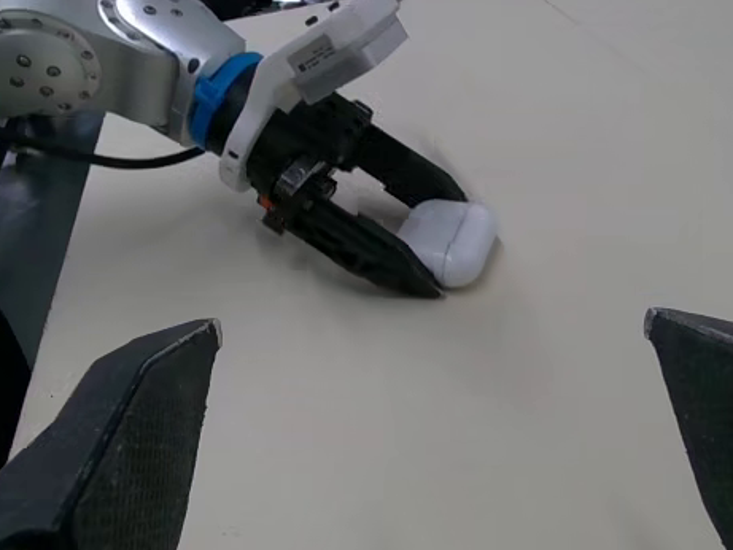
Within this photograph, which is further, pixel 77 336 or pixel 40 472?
pixel 77 336

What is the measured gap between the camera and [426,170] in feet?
1.044

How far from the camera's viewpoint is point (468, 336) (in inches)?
10.07

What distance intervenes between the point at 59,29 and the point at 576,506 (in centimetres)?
28.4

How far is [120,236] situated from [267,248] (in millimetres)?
93

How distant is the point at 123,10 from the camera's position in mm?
287

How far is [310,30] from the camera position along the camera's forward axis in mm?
249

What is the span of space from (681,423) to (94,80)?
0.284m

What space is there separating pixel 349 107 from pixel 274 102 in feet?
0.138

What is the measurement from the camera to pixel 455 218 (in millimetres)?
300

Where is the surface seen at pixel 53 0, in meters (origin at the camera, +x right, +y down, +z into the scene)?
(-0.139, -0.122, 0.276)

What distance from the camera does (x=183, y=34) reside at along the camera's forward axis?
0.292 meters

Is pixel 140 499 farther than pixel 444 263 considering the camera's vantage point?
No

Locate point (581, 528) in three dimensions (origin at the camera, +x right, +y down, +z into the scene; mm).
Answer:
(65, 77, 186)

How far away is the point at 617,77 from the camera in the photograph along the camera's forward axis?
424 millimetres

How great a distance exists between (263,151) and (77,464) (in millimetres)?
228

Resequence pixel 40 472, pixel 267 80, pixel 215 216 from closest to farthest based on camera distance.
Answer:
pixel 40 472 → pixel 267 80 → pixel 215 216

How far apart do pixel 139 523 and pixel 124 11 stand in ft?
0.912

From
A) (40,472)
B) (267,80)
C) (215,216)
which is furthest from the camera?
(215,216)

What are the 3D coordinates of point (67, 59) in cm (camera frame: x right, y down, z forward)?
(-13.4, -9.7, 28.0)

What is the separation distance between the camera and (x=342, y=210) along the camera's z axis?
28.3 cm

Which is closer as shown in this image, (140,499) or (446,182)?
(140,499)

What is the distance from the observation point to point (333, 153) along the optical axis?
28.1 cm
